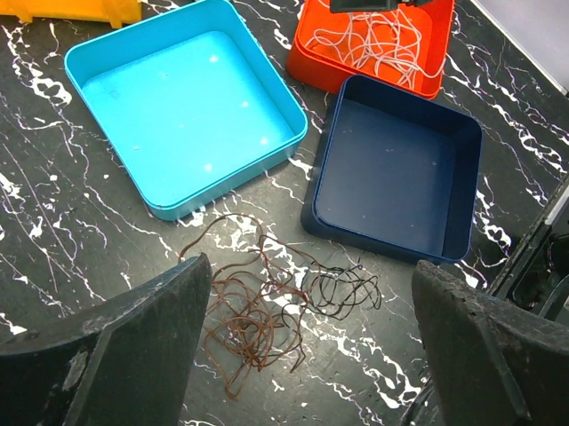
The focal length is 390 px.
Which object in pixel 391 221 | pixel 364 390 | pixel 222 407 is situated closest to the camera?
pixel 222 407

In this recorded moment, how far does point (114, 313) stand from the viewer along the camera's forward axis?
90 millimetres

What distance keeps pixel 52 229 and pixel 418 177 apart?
413 mm

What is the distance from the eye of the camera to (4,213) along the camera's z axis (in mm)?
391

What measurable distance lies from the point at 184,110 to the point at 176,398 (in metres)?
0.379

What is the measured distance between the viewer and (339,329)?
1.386ft

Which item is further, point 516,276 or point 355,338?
point 516,276

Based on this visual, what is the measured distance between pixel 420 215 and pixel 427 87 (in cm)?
16.9

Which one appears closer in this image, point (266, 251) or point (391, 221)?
point (266, 251)

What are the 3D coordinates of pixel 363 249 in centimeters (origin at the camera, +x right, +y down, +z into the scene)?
(9.3, 4.3, 44.4)

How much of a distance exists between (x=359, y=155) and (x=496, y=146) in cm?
21.2

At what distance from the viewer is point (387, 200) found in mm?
465

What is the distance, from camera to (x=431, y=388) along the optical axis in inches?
16.75

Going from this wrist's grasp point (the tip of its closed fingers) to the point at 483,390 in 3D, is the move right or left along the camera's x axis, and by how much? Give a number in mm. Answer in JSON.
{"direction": "right", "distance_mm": 35}

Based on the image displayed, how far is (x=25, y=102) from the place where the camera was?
41.8cm

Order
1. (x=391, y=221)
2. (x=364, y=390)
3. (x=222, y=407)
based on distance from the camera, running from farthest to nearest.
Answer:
(x=391, y=221), (x=364, y=390), (x=222, y=407)

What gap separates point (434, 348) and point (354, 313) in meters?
0.322

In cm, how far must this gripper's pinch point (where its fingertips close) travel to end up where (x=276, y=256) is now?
28.1

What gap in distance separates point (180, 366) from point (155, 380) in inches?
0.74

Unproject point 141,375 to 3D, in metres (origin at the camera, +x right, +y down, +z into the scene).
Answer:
(-0.034, 0.039, 0.093)

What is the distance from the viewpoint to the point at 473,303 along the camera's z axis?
0.090 meters

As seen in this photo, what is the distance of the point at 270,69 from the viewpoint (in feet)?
1.375

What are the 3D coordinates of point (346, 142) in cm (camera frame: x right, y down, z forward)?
(7.7, -8.7, 47.1)

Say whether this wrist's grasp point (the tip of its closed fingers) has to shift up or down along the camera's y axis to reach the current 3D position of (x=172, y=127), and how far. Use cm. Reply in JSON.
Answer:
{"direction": "up", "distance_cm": 11.4}

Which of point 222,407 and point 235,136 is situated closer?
point 222,407

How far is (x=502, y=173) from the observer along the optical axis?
1.674 feet

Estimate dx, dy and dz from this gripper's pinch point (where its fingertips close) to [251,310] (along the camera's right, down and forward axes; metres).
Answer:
(-0.044, 0.084, 0.261)
